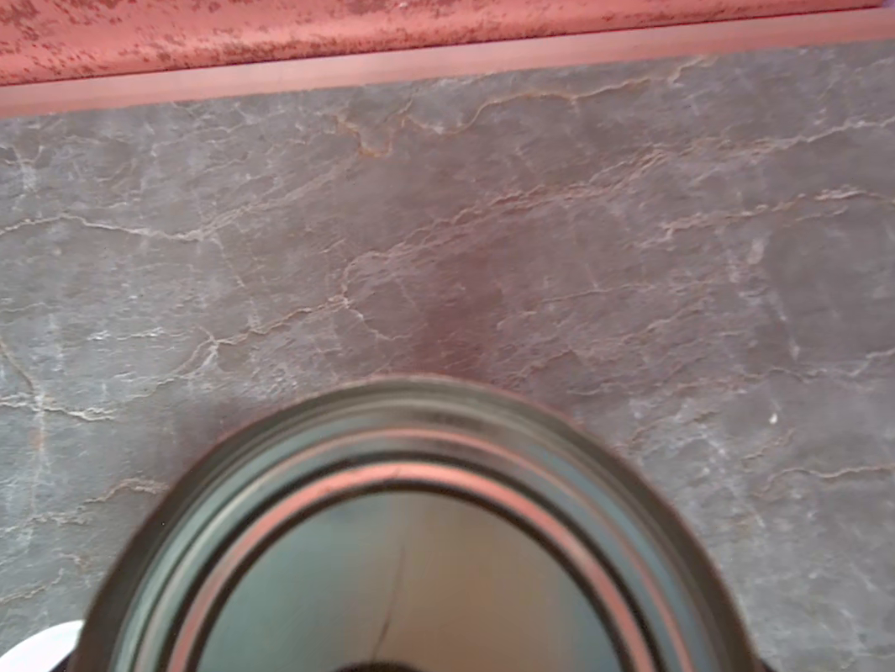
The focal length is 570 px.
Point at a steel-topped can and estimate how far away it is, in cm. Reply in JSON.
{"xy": [414, 626], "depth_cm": 7.2}
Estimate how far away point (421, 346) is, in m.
0.21
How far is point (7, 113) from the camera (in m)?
0.27
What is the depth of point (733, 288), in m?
0.21
